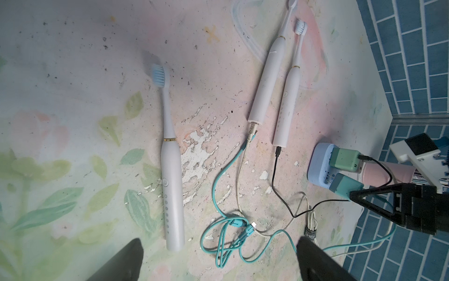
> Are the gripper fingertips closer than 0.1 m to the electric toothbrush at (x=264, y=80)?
No
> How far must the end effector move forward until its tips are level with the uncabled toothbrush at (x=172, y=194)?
0.085 m
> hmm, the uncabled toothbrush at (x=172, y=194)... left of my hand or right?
Left
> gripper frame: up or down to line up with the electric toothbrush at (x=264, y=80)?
Up
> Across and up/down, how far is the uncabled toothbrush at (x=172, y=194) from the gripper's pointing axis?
Left: 0.057 m / down: 0.042 m
